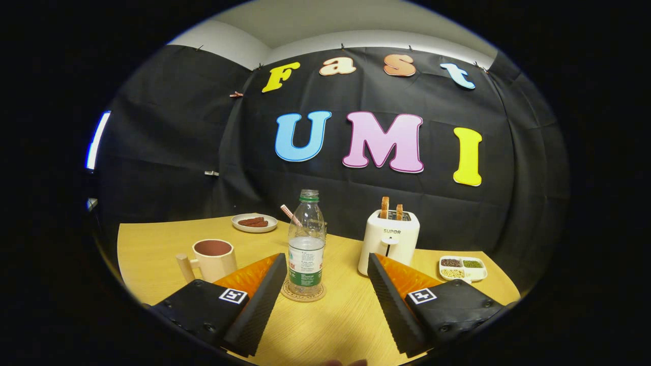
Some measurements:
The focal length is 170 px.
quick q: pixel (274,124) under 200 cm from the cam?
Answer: yes
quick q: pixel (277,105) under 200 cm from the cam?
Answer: yes
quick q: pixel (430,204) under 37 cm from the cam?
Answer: no
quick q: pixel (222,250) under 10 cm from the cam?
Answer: no
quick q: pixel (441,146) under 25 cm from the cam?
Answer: no
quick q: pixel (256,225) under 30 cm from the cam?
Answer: no
